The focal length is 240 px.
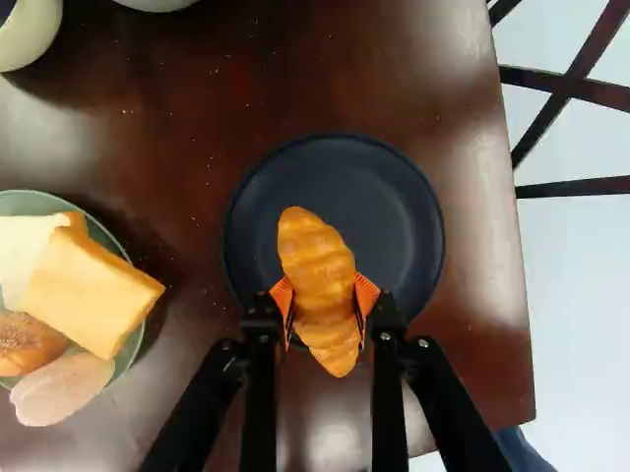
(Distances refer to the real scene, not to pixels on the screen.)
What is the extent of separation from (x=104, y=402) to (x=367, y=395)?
13.83 inches

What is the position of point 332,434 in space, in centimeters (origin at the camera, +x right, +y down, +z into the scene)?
(1.1, 26.5, 32.6)

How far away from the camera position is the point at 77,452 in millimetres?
309

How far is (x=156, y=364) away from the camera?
0.975 ft

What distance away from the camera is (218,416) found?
4.12 inches

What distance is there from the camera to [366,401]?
1.054 ft

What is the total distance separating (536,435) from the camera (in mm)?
1186

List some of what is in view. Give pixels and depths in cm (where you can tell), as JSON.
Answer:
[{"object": "green plate", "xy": [31, 201]}, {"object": "croissant", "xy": [317, 259], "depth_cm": 16.1}]

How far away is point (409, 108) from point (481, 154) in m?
0.104

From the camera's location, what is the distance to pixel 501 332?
0.316m

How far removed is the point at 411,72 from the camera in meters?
0.261

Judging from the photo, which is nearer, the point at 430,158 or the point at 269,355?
the point at 269,355

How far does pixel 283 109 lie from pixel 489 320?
37.2 centimetres

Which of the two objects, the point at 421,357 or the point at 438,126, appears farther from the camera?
the point at 438,126

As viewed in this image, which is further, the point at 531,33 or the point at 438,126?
the point at 531,33

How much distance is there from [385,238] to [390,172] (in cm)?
7.7

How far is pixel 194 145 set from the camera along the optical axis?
261mm

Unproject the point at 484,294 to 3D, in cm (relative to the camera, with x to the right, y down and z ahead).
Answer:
(21.2, 6.4, 30.7)
